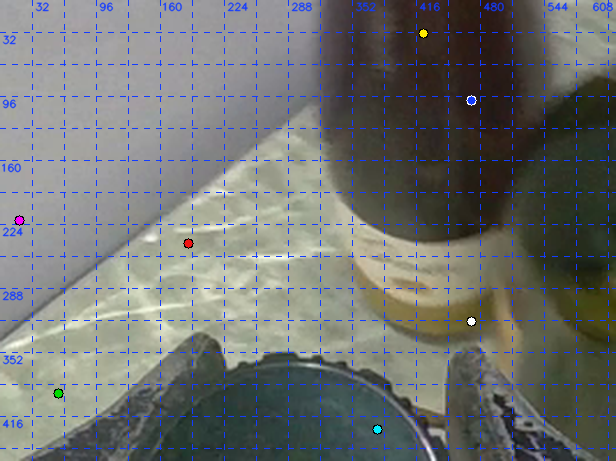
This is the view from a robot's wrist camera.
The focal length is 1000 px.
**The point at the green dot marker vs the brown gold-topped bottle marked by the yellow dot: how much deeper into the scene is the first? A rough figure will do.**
Roughly 183 millimeters farther from the camera.

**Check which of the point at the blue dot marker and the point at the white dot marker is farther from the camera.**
The point at the white dot marker.

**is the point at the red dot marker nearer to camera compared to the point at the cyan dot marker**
no

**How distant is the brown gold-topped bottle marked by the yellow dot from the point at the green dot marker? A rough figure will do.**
About 251 millimeters, straight-line.

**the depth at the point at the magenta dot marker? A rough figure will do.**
That's 404 millimeters.

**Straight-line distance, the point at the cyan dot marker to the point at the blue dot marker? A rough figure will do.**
About 170 millimeters apart.

